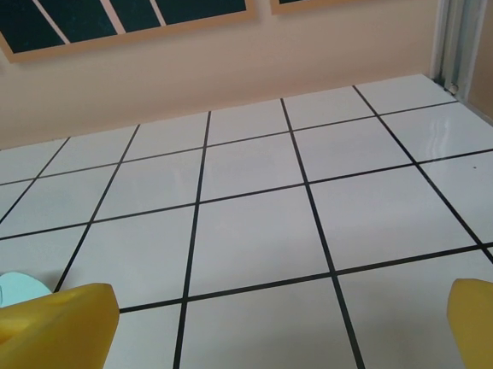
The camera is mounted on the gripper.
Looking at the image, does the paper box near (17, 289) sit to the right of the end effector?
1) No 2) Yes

1

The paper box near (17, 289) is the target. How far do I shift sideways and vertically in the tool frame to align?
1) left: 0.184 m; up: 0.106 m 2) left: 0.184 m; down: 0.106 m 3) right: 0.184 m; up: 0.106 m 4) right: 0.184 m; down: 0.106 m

2

